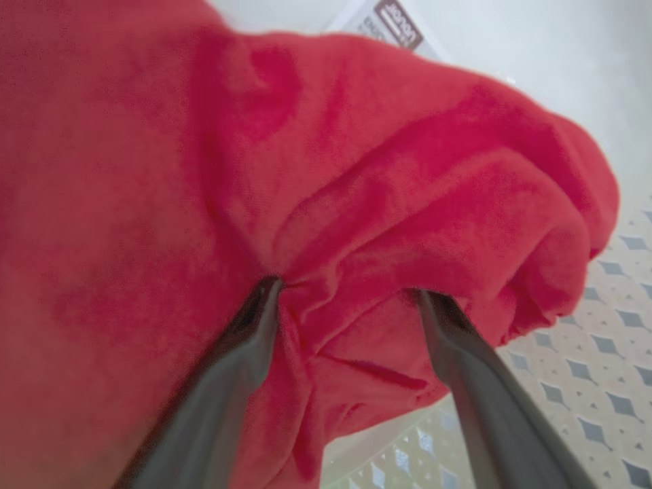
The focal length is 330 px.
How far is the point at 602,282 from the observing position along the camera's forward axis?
118 millimetres

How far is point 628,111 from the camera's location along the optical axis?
12.3 centimetres

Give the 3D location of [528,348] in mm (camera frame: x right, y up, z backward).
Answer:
(81, -42, -126)

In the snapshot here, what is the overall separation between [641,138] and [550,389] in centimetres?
10.4

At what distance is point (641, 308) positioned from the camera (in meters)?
0.104

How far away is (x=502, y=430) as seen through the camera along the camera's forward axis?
5.7 cm

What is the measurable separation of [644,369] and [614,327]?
0.017m

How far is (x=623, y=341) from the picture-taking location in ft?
0.341

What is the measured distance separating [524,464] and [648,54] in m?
0.148

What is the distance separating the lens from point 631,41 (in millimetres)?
113

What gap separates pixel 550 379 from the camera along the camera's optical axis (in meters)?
0.114

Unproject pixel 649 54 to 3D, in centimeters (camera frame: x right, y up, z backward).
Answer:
(11.7, 6.9, -11.1)

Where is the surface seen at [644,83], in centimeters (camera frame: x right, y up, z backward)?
(12.0, 6.1, -11.6)

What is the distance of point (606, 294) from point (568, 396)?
4.1 cm

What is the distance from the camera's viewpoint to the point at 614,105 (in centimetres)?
12.6

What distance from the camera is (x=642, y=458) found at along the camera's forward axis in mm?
85
